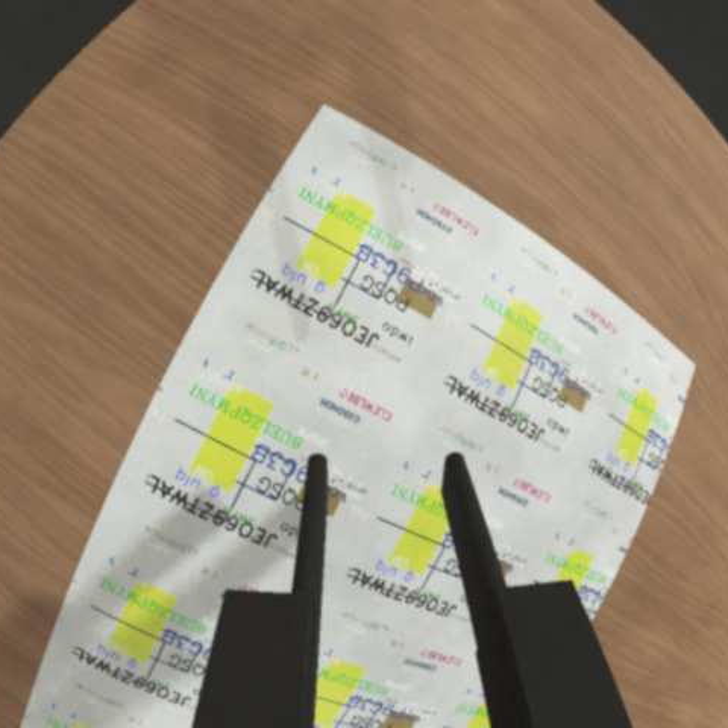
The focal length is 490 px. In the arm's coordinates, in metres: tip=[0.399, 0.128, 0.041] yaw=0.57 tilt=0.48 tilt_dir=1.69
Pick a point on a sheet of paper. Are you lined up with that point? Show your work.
Sheet of paper: pixel (382, 381)
Where the gripper would land: (354, 455)
Error right in the picture: about 0.010 m
Error up in the picture: about 0.025 m
Picture right, in the arm's axes = (cos(yaw), sin(yaw)) = (cos(0.57), sin(0.57)) = (0.842, 0.540)
Picture up, in the arm's axes = (-sin(yaw), cos(yaw)) = (-0.540, 0.842)
Move = error right * picture right + error up * picture up = 0.010 * (0.842, 0.540) + 0.025 * (-0.540, 0.842) = (-0.005, 0.026) m
New position = tip + move = (0.399, 0.128) + (-0.005, 0.026) = (0.394, 0.154) m
Distance to move = sqrt((-0.005)^2 + 0.026^2) = 0.026 m
Lined up (within 0.02 m)? 0.026 >= 0.02, so no
